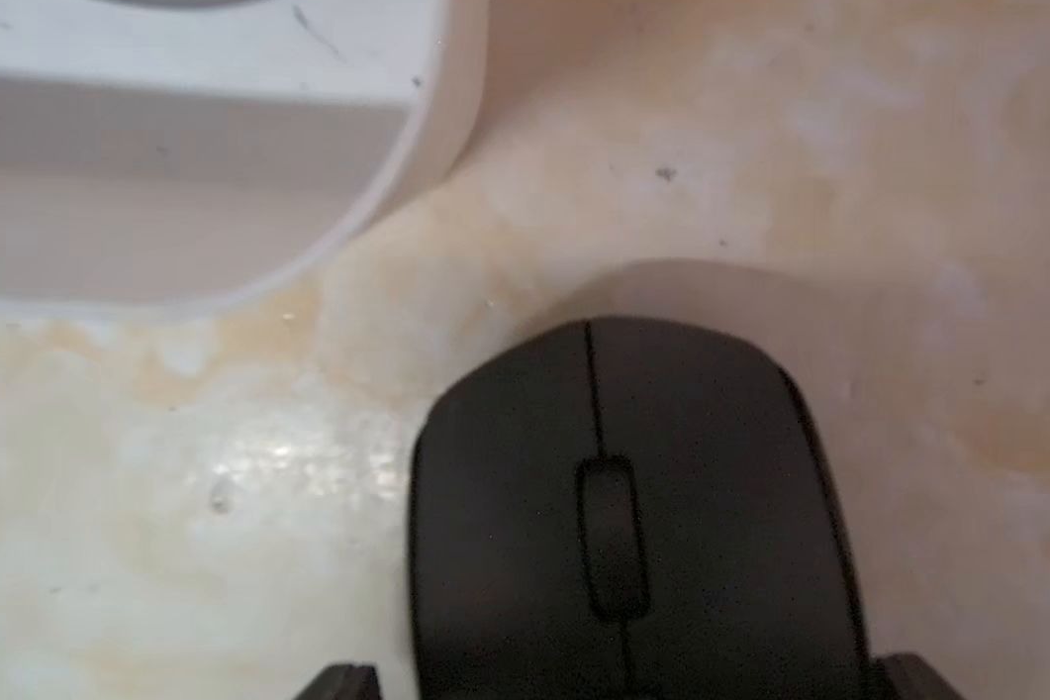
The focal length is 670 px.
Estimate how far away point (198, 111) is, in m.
0.091
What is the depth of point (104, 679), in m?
0.111
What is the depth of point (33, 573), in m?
0.108
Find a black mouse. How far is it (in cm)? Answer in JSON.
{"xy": [643, 671], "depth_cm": 7.9}
